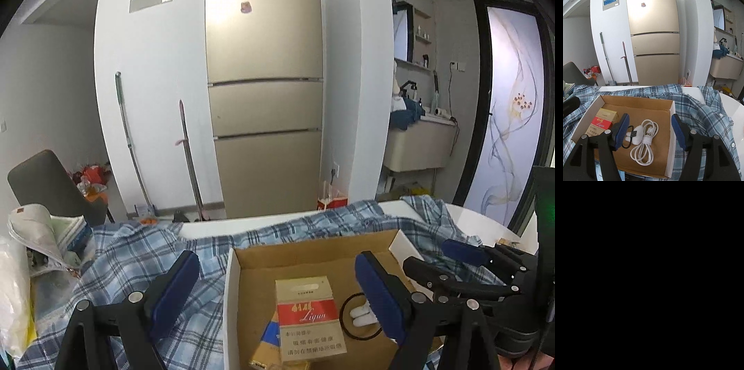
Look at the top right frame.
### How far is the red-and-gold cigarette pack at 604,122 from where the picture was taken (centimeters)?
approximately 16.1 centimeters

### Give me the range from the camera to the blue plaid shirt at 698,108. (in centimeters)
approximately 19.1 centimeters

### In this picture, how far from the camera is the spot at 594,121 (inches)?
approximately 6.3 inches

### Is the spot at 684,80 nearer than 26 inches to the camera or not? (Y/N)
N

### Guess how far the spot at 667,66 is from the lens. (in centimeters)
approximately 96.8 centimeters

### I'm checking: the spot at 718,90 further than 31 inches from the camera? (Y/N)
Y

